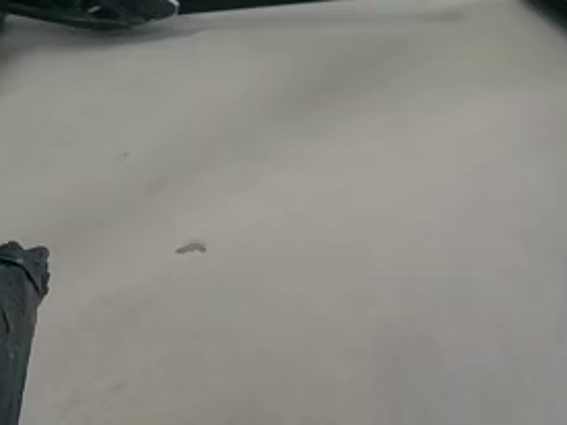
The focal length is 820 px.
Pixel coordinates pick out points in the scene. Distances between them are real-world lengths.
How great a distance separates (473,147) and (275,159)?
0.063m

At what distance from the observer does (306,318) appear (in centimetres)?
20.8

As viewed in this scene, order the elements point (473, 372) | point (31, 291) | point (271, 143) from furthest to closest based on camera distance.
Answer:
point (271, 143), point (473, 372), point (31, 291)

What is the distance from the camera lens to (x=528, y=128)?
272mm

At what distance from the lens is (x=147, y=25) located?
13.24 inches

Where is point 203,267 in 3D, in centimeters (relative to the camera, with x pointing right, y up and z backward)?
(-2.2, -1.5, -22.3)

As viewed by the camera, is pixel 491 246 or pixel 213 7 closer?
pixel 491 246

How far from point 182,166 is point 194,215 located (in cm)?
2.6

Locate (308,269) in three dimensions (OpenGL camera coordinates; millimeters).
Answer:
(6, -15, -222)

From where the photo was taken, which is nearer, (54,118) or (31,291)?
(31,291)

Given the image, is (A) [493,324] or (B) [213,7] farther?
(B) [213,7]

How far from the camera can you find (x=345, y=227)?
235mm

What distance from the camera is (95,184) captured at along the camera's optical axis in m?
0.252

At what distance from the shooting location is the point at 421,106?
0.934ft

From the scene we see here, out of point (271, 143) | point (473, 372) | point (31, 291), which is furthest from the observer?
point (271, 143)

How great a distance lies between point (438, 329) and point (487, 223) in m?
0.045

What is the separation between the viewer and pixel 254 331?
20.5cm

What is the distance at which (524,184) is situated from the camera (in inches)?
9.82

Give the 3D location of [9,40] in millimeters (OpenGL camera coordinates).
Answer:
(-113, 71, -328)

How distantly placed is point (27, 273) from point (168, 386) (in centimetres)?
9.9

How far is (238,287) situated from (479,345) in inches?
2.47

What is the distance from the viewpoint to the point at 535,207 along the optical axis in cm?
24.1

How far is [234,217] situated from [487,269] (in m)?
0.072
